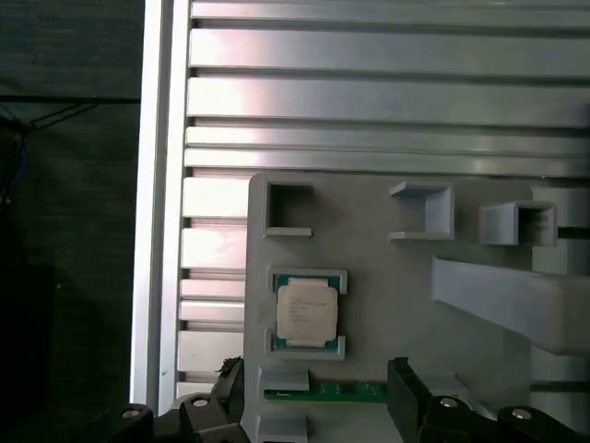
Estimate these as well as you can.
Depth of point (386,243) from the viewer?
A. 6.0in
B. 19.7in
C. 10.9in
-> C.
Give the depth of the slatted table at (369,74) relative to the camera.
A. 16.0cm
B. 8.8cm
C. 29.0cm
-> C.
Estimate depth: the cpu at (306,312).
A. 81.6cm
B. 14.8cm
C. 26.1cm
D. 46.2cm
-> C.
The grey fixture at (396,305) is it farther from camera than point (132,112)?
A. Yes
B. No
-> B.
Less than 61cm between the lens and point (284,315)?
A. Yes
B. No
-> A.
